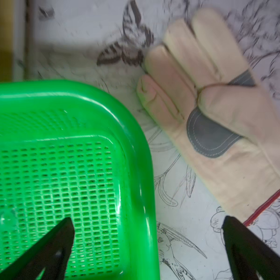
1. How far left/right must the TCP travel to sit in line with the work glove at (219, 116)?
3.4 in to the right or so.
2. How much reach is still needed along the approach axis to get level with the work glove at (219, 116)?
5.0 in from the fingertips.
